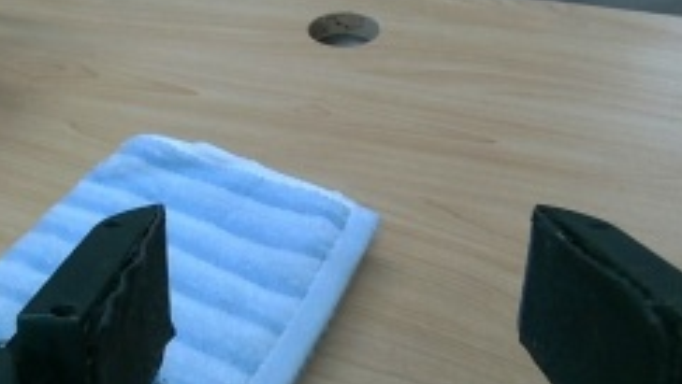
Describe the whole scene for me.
A folded light blue striped cloth lies on a wooden tabletop, towards the left. Two dark gripper fingers come in from the lower left and right edges. There's a round hole in the table near the top of the view.
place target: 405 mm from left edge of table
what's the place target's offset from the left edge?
405 mm
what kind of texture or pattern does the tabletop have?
light wood grain
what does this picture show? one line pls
A gripper's view of a wooden table with a folded blue striped cloth on it and a round hole further back.
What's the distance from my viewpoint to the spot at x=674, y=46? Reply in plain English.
It's roughly 0.408 meters from the lens.
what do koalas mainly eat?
eucalyptus leaves
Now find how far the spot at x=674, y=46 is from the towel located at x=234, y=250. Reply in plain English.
approx 0.324 meters
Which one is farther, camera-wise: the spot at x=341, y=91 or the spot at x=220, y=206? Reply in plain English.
That's the spot at x=341, y=91.
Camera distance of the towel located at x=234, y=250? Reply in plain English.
Somewhere near 0.250 meters.
